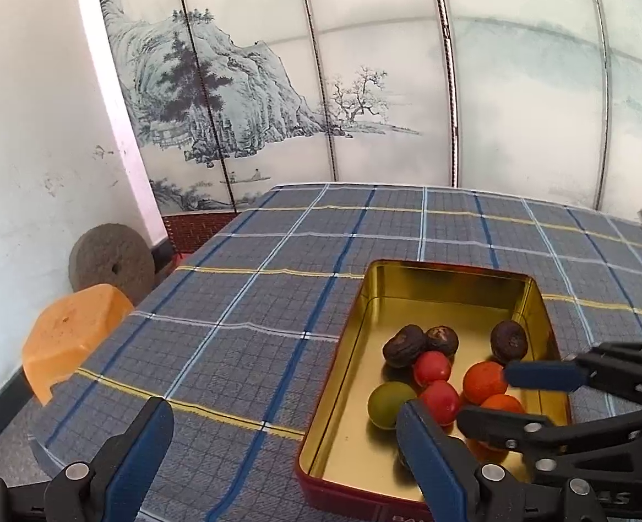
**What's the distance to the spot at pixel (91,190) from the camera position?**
It's 133.4cm away.

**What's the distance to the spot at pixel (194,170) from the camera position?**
It's 146.3cm away.

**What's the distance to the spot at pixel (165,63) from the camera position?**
It's 118.4cm away.

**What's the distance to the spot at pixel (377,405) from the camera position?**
It's 21.8cm away.

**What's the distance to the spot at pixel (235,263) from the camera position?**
It's 47.3cm away.

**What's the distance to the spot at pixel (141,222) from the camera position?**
It's 165.1cm away.

